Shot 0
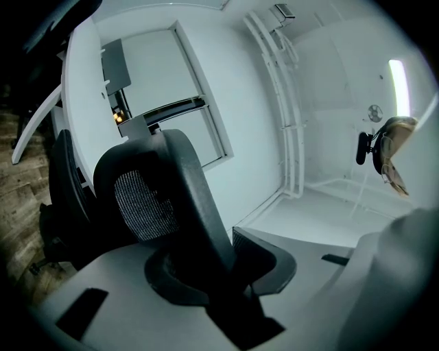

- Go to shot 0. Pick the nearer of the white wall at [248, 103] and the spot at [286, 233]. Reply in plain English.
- Checking the white wall at [248, 103] against the spot at [286, 233], the one with less depth is the white wall at [248, 103].
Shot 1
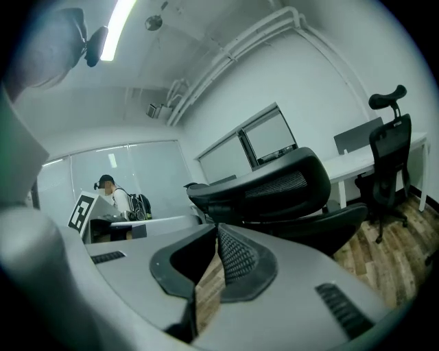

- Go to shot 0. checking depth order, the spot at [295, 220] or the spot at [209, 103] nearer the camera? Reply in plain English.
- From the camera's viewpoint, the closer of the spot at [295, 220] and the spot at [209, 103] is the spot at [209, 103].
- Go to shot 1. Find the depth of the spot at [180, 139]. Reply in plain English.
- The camera is separated from the spot at [180, 139] by 2.53 m.
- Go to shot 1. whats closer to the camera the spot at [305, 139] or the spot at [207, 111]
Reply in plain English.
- Looking at the spot at [305, 139] and the spot at [207, 111], the camera sits closer to the spot at [305, 139].
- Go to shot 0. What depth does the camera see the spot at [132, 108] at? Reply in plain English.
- The spot at [132, 108] sits 0.77 m from the camera.
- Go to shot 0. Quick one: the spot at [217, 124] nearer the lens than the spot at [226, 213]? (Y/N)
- Y
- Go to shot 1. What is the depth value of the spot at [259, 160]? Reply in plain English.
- The spot at [259, 160] has a depth from the camera of 1.77 m.
